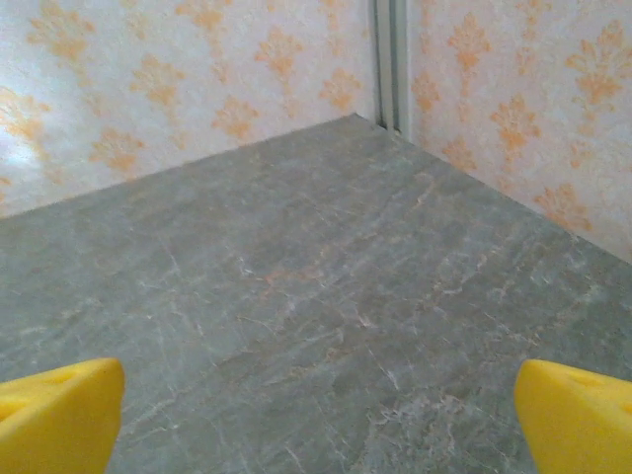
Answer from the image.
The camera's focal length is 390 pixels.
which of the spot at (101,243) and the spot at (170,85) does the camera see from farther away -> Ranking the spot at (101,243) and the spot at (170,85) by depth, the farther comes out as the spot at (170,85).
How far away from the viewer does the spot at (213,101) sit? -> The range from the camera to the spot at (213,101) is 46 centimetres.
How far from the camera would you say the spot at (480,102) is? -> The estimated depth of the spot at (480,102) from the camera is 39 centimetres.
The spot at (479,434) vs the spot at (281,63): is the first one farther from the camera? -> No
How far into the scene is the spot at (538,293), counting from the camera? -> Measured from the camera, the spot at (538,293) is 23 centimetres away.
